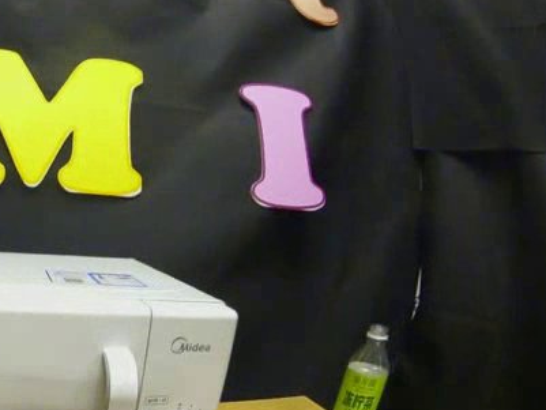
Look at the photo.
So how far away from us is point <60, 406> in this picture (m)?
about 0.240 m
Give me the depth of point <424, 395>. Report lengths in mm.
about 927 mm
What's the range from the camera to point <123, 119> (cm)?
about 70.7 cm
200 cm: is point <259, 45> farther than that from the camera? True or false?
false
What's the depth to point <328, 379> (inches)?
about 36.0 in
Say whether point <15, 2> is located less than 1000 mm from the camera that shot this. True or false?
true
